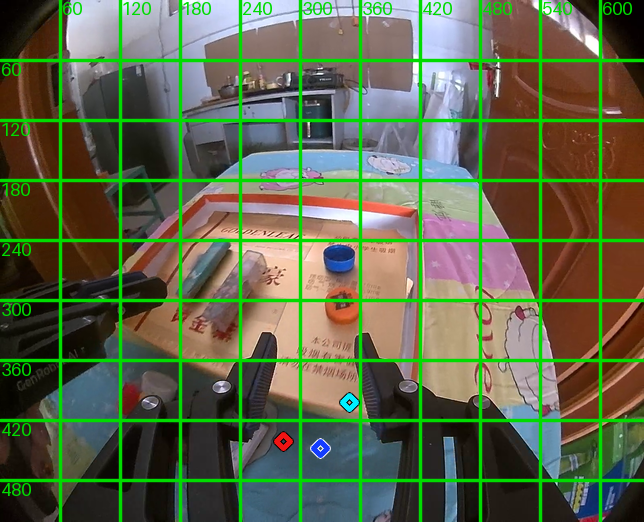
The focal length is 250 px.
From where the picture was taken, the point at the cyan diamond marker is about 6.2 in away.
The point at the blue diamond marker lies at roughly 5.3 in from the camera.
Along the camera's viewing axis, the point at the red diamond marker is 5.5 in out.
